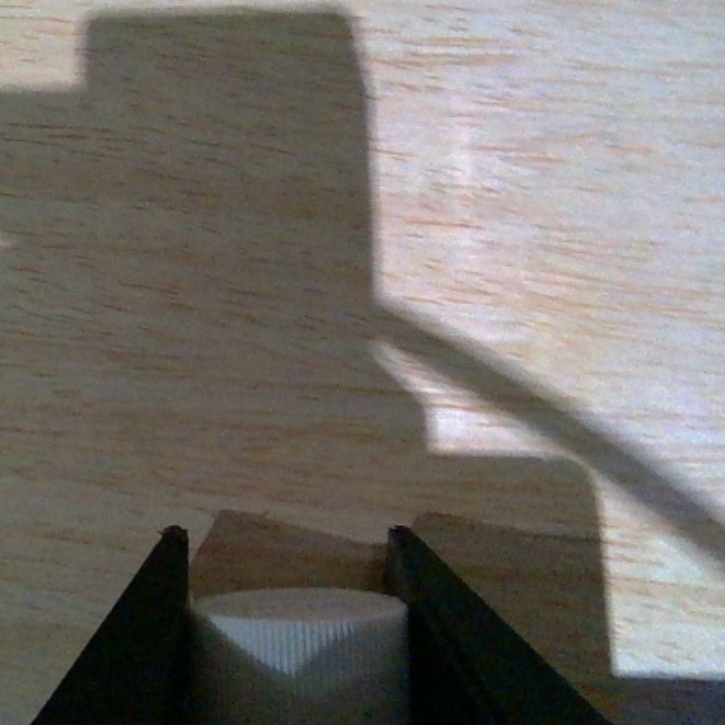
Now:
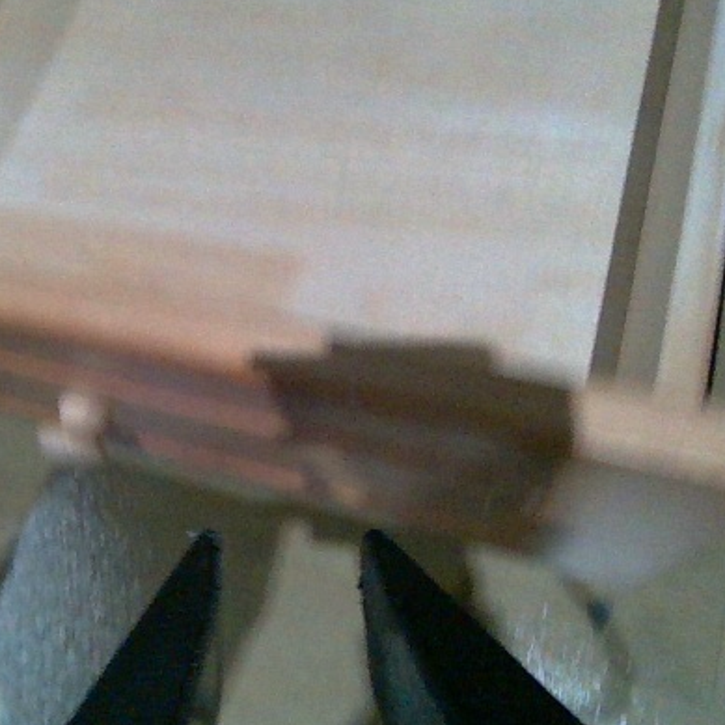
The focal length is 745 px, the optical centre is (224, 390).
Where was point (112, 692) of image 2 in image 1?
on the gripper
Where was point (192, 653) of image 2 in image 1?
on the gripper
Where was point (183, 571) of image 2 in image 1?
on the gripper
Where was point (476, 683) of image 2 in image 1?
on the gripper
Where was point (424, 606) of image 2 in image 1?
on the gripper
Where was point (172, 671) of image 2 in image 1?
on the gripper
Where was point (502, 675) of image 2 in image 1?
on the gripper
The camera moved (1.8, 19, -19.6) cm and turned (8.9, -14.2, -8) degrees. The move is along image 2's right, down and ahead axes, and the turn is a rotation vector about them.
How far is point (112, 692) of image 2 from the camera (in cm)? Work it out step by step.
In image 1: it moves with the camera, so can't triangulate
Estimated depth ~ 7.0 cm
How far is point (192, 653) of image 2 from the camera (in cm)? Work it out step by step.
In image 1: it moves with the camera, so can't triangulate
Estimated depth ~ 7.5 cm
